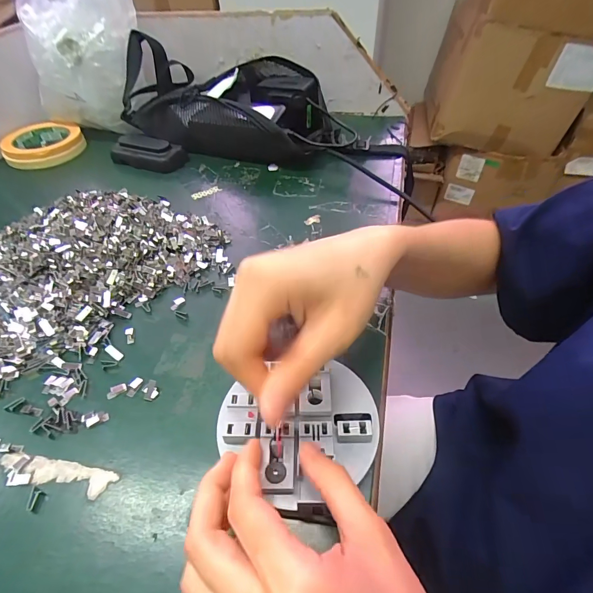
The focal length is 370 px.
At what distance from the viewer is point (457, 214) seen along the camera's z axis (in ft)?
4.956

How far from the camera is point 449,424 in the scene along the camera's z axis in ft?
1.202

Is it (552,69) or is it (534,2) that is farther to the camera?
(552,69)

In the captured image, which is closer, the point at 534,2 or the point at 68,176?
the point at 68,176

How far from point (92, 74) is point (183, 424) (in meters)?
0.517

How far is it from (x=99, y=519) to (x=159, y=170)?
42.1cm

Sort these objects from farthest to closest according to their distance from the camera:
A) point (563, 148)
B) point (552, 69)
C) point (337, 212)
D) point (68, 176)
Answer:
1. point (563, 148)
2. point (552, 69)
3. point (68, 176)
4. point (337, 212)

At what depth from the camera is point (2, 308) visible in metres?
0.322

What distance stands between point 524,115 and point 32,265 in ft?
4.674

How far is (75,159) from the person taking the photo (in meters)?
0.567

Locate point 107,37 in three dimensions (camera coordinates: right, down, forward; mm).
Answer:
(-263, -361, 512)

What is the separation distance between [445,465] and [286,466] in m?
0.192

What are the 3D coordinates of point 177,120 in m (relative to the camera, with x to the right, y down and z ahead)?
(-0.166, -0.245, 0.513)

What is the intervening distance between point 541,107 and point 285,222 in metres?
1.240

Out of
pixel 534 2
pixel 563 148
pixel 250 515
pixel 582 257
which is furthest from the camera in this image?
pixel 563 148

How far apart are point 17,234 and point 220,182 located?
230 mm

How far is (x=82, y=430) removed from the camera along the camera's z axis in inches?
10.07

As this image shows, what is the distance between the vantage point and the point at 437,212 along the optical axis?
5.042 feet

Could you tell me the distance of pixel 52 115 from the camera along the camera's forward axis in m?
0.580

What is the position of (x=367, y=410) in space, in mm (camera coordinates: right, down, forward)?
(47, 76, 243)

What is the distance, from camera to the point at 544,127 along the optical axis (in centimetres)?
123.3

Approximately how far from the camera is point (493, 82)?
1096mm

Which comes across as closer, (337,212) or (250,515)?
(250,515)
